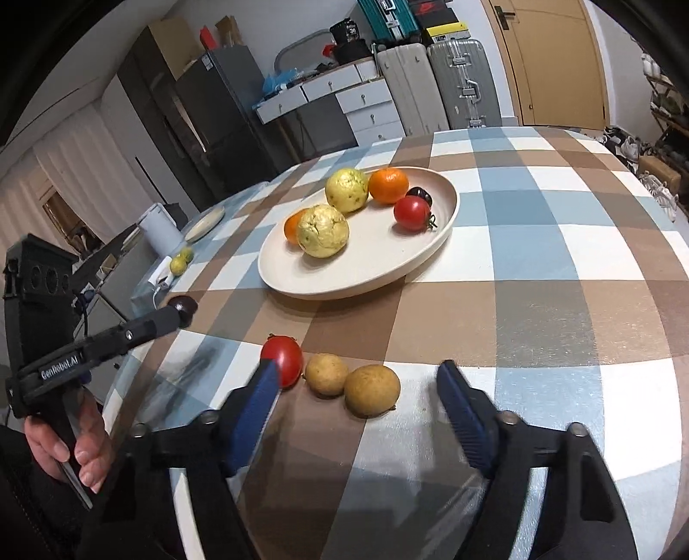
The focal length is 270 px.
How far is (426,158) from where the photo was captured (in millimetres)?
351

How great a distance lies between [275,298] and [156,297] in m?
0.722

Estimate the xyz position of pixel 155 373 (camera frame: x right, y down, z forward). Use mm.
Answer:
(-245, 92, 244)

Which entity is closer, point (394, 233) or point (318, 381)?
point (318, 381)

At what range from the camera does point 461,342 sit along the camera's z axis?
0.149 metres

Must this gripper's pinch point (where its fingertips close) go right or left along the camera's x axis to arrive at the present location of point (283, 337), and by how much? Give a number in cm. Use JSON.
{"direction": "left", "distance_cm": 5.0}

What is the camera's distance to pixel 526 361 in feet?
0.404

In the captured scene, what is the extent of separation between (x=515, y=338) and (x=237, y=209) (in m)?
0.993

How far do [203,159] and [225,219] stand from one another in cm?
193.2

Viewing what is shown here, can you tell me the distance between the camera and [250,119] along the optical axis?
5.538 ft

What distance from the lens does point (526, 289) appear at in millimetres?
152

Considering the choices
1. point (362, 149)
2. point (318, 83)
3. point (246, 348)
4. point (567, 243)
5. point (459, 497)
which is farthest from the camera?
point (318, 83)

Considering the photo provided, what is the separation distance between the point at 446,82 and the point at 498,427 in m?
1.920

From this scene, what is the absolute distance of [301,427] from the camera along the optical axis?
0.483 ft

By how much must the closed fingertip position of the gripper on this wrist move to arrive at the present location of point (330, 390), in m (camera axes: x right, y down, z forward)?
(-0.016, 0.017, 0.017)

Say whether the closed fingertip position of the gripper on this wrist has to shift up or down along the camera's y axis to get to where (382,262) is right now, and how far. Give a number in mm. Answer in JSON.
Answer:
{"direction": "up", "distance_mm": 66}

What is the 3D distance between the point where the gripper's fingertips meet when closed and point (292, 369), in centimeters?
5.5

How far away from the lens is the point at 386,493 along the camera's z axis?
105 mm

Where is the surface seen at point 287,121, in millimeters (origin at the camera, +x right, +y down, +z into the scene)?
(-630, -1628, 1985)

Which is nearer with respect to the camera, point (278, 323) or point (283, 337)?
point (283, 337)

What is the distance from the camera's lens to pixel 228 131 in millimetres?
1761

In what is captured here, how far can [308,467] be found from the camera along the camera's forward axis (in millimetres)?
128

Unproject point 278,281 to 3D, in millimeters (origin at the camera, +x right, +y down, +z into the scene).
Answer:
(-71, -15, 234)

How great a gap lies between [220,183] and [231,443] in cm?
287.9

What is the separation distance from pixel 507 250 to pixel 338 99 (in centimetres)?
193.5

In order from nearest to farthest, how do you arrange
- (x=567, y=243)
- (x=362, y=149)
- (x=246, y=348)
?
(x=567, y=243) → (x=246, y=348) → (x=362, y=149)

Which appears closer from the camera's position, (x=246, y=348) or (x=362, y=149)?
(x=246, y=348)
